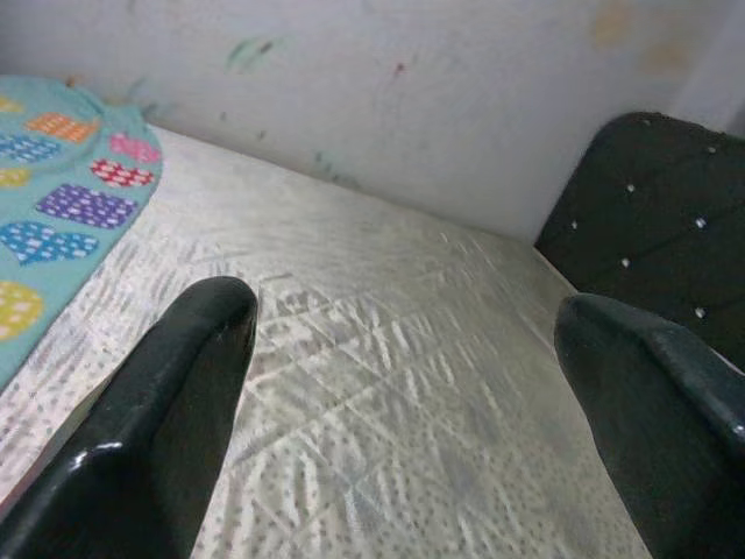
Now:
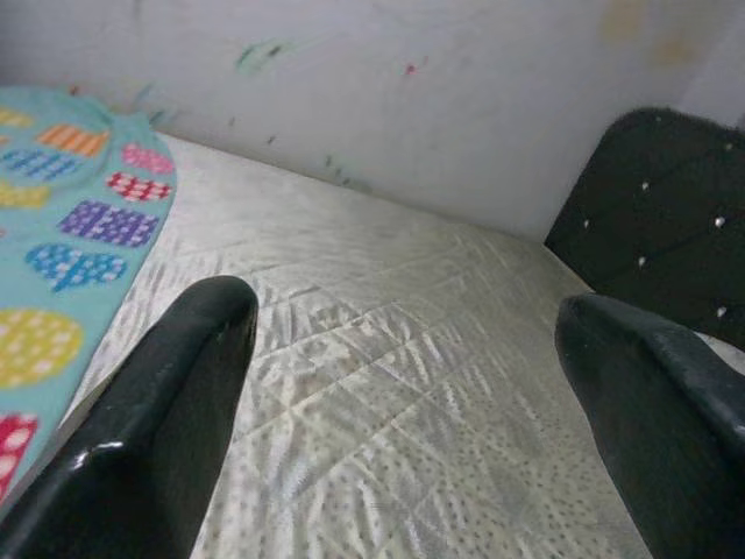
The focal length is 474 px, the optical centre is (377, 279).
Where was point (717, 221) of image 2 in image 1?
[698, 223]
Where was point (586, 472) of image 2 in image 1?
[542, 460]
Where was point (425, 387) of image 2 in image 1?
[386, 371]
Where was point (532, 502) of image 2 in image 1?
[480, 485]
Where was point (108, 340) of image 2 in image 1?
[69, 312]
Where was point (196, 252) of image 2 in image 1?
[171, 236]
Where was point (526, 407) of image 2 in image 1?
[489, 396]
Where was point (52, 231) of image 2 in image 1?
[28, 210]
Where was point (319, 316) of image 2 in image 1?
[287, 300]
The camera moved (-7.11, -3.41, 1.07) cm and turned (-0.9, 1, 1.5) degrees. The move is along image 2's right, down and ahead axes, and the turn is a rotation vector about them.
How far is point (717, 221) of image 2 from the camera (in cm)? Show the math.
Same point in image 1: (698, 223)
Lens distortion: small
With the camera's turn undone = (698, 223) rotated by (0.9, -1, -1.5) degrees = (685, 208)
Shift in x = 685 - 717 = -32 px
Pixels from centre = 685 - 377 = 308 px
Depth = (focal length * move right - pixels from centre * move ahead) / shift = (474 * (-7.11) - 308 * 1.07) / (-32) = (-3370.14 - 329.56) / (-32) = -3699.7 / (-32) = 115.6 cm
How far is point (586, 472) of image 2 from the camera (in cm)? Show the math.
Same point in image 1: (542, 460)
Lens distortion: small
With the camera's turn undone = (542, 460) rotated by (0.9, -1, -1.5) degrees = (536, 446)
Shift in x = 536 - 586 = -50 px
Pixels from centre = 536 - 377 = 159 px
Depth = (focal length * move right - pixels from centre * move ahead) / shift = (474 * (-7.11) - 159 * 1.07) / (-50) = (-3370.14 - 170.13) / (-50) = -3540.27 / (-50) = 70.8 cm
